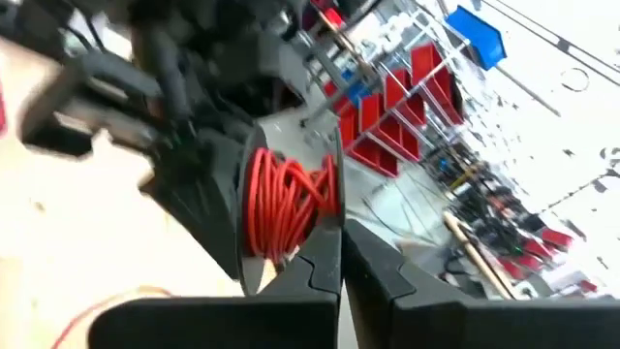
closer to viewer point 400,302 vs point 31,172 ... Point 400,302.
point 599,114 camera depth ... 343.3 cm.
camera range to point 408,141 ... 354.1 cm.
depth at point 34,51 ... 44.5 cm.
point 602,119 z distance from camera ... 344.0 cm.
